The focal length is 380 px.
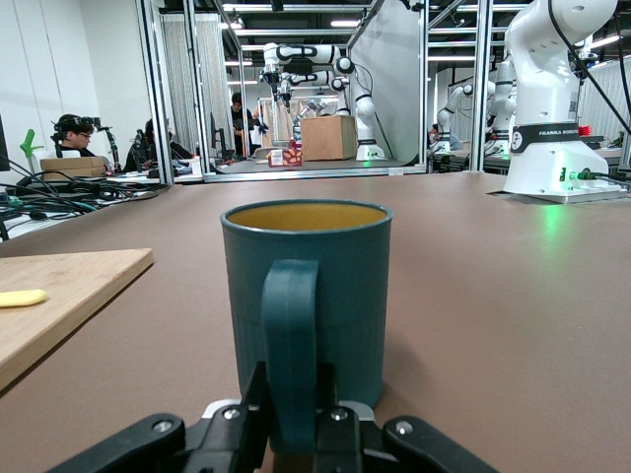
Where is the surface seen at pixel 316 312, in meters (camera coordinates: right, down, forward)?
(-0.001, 0.029, 0.152)

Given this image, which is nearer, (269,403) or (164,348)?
(269,403)

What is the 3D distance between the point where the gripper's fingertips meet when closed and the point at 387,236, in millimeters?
76

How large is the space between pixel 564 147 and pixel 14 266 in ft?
2.915

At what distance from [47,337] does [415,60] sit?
7.298 feet

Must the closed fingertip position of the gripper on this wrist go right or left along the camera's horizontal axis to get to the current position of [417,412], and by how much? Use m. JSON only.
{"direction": "right", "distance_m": 0.058}

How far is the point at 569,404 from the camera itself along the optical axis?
0.183 m

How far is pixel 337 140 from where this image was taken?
286.0cm

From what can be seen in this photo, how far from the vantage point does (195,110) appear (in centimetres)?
195.0

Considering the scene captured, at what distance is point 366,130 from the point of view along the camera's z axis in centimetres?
261.7

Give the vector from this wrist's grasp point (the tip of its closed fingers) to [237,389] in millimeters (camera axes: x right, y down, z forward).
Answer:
(-34, 19, 42)

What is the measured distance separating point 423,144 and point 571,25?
1.387m

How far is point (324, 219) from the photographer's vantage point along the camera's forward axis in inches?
8.20

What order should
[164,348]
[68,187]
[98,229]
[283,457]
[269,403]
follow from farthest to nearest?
[68,187] → [98,229] → [164,348] → [283,457] → [269,403]

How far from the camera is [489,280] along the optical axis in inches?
13.75

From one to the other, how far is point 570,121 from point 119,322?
2.724ft

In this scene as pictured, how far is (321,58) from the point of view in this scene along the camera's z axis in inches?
98.59

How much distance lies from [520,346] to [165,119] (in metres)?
1.401

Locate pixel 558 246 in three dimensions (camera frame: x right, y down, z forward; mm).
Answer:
(280, 7, 443)

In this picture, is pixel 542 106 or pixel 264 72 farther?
pixel 264 72

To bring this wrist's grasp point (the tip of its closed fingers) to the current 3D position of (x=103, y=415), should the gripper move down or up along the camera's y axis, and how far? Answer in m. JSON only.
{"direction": "down", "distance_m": 0.026}

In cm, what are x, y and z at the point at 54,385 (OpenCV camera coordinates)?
(-15.1, 8.3, 21.6)

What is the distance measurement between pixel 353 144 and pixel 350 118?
191 mm

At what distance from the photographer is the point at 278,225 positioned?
207 mm

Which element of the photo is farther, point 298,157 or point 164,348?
point 298,157

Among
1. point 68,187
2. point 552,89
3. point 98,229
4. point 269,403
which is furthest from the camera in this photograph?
point 68,187

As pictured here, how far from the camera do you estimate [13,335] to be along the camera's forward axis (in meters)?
0.245
